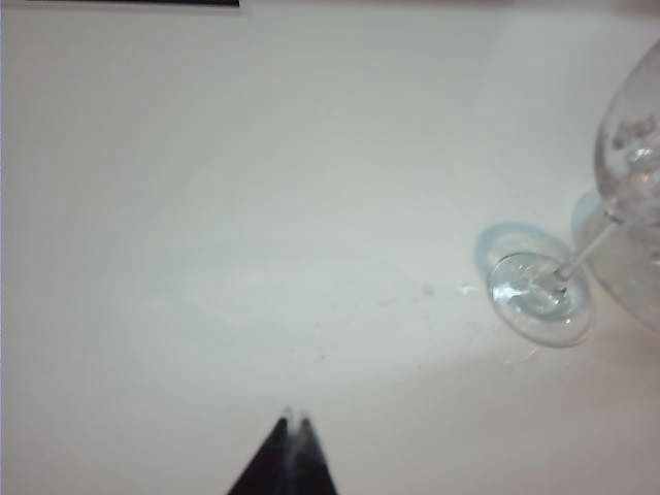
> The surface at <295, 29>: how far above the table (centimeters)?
0.0cm
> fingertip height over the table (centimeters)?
15.5cm
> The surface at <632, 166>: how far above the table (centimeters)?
13.1cm
